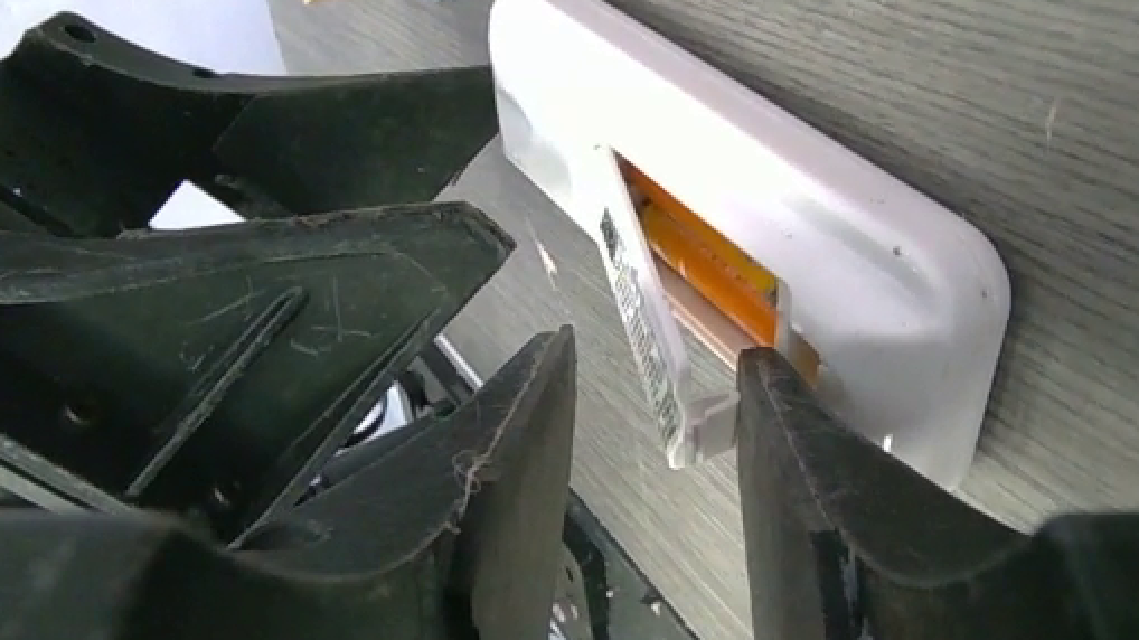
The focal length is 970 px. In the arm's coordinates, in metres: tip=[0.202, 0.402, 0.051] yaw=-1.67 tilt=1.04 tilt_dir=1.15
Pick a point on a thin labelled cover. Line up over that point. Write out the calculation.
Thin labelled cover: pixel (641, 316)
Spot straight below the gripper: (658, 358)
Error right in the image ~ -0.009 m
Error up in the image ~ 0.001 m
Image right, in the arm's axes = (cos(yaw), sin(yaw)) = (cos(-1.67), sin(-1.67)) = (-0.099, -0.995)
Image up, in the arm's axes = (-sin(yaw), cos(yaw)) = (0.995, -0.099)
Move = error right * image right + error up * image up = -0.009 * (-0.099, -0.995) + 0.001 * (0.995, -0.099) = (0.002, 0.009) m
Goal = tip + move = (0.202, 0.402) + (0.002, 0.009) = (0.204, 0.411) m
Distance to move = sqrt(0.002**2 + 0.009**2) = 0.009 m
Lined up before moving (within 0.02 m)? 0.009 < 0.02, so yes
